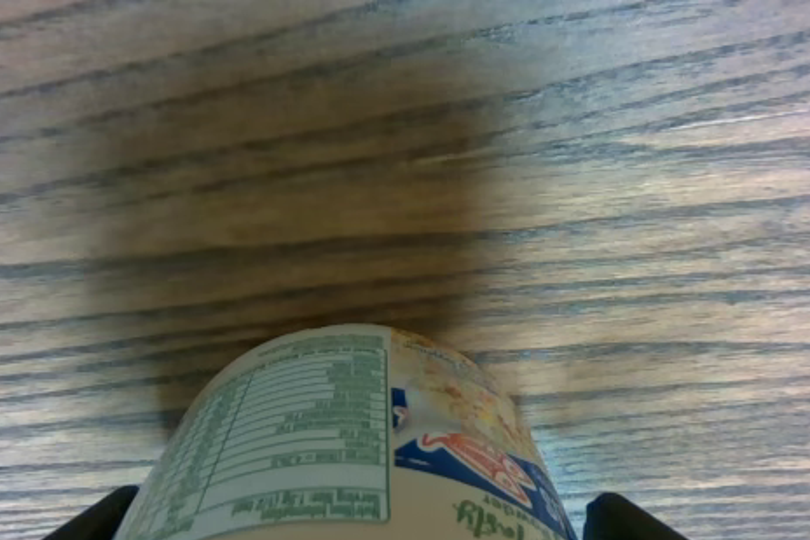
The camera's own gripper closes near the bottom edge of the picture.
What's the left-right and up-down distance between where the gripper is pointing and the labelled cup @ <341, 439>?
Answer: Left: 5 millimetres, then up: 29 millimetres
